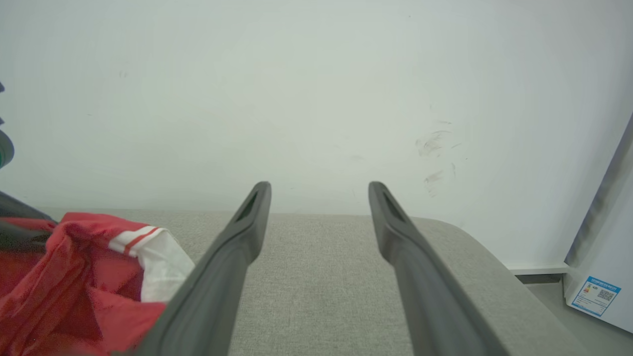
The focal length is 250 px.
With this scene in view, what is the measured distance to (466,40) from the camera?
1.719 ft

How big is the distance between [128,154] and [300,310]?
59.7cm

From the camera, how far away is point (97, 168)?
0.605 metres

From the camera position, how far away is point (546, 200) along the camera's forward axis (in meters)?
0.681

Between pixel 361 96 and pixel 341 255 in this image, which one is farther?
pixel 361 96

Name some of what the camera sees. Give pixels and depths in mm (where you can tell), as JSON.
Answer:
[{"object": "garment", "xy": [73, 268]}, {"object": "pale wall", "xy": [317, 97], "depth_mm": 560}, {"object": "white appliance", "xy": [608, 247]}]

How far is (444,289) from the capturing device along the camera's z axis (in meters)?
0.061

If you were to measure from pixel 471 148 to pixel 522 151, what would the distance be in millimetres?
146

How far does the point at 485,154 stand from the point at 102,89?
951 millimetres

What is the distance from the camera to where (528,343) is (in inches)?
9.77

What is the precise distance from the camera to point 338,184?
2.103ft

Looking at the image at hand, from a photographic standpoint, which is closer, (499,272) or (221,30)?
(499,272)

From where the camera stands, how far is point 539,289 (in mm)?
759

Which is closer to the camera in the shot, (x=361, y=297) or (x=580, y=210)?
(x=361, y=297)

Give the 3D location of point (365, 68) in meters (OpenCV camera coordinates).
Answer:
(0.110, -0.247, 0.540)

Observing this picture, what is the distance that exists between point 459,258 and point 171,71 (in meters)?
0.676

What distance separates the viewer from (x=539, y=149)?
62.3 centimetres

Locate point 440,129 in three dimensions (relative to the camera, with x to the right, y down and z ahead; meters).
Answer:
(0.308, -0.120, 0.595)
